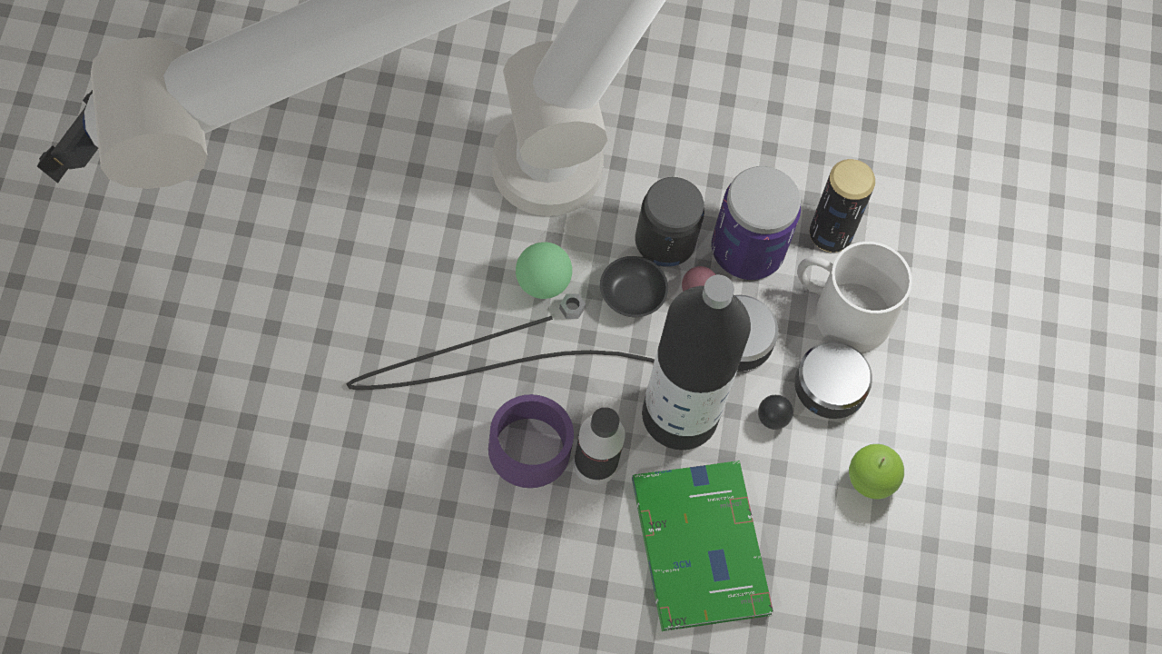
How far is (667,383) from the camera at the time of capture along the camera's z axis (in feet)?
6.99

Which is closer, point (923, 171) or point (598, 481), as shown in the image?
point (598, 481)

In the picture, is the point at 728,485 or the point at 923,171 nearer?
the point at 728,485

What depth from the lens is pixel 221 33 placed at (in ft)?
8.05

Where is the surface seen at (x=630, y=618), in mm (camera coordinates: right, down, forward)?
(53, 314, 2163)

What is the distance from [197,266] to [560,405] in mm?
457

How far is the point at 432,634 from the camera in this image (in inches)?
84.14

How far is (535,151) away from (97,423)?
57.1 centimetres

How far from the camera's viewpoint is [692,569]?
2181mm

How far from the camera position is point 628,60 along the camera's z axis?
248.3 cm

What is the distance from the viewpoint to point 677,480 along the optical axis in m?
2.23

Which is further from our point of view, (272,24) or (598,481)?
(598,481)

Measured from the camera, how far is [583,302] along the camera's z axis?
2313mm

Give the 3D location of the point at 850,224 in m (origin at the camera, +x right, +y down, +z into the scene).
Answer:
(0.312, -0.118, 2.323)

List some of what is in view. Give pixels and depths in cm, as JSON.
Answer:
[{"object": "ball", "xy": [775, 411], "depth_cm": 224.4}, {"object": "bowl", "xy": [634, 286], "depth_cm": 233.8}]

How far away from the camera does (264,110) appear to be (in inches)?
94.83

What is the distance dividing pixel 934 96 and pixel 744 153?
0.853 feet

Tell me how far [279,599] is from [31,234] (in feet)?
1.74
